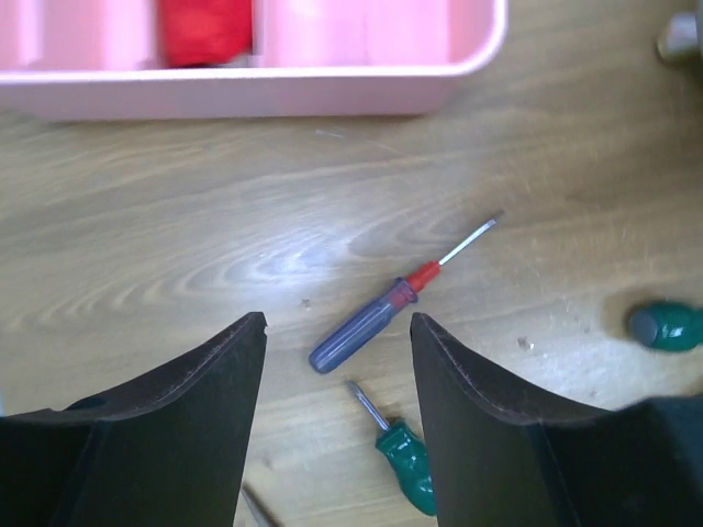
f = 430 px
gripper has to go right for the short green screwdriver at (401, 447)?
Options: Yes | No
Yes
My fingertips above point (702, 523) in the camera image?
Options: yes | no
yes
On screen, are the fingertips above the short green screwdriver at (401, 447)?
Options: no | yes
yes
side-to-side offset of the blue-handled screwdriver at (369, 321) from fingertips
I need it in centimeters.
right: 1.6 cm
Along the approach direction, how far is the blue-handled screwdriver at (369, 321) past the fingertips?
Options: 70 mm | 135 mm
70 mm
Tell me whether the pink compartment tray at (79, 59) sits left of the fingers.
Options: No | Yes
Yes
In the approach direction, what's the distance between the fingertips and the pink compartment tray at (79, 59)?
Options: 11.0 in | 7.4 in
7.4 in
